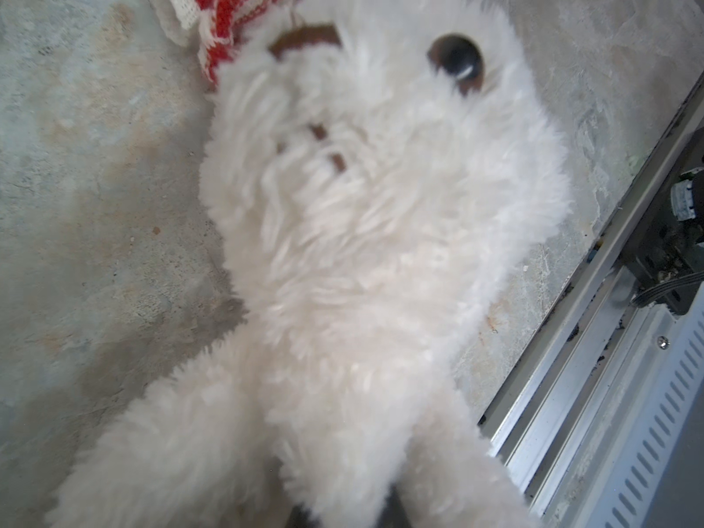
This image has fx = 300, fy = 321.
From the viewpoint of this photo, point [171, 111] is 6.9 inches away.
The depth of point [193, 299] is 6.2 inches.
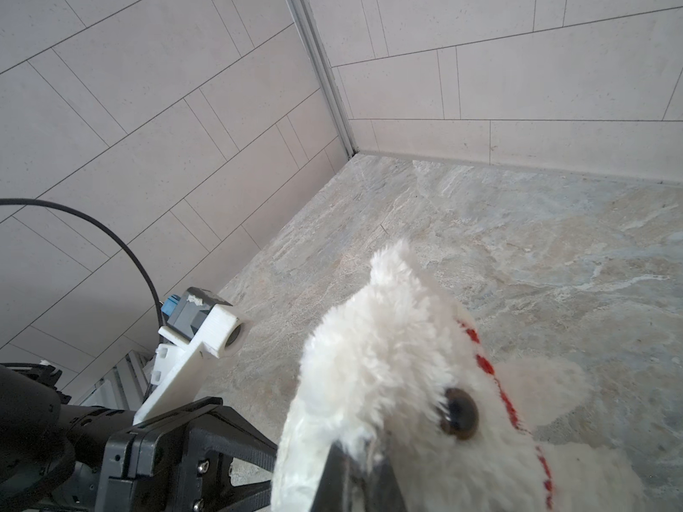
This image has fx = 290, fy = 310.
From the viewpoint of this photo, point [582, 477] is 9.7 inches away.
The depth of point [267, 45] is 26.4 inches.
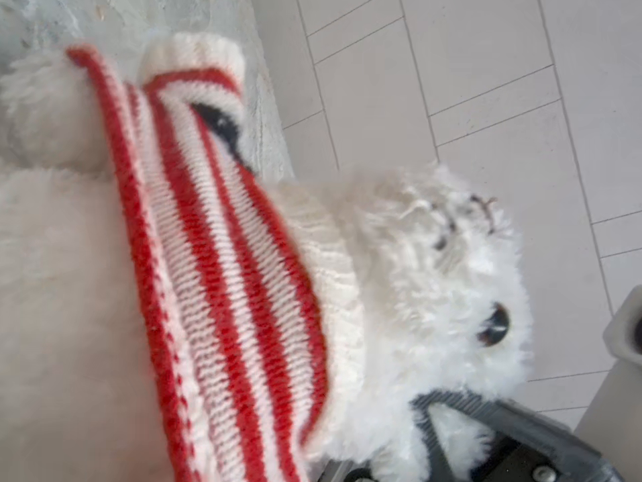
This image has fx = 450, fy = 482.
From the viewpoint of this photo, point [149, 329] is 3.5 inches away.
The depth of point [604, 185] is 24.2 inches.
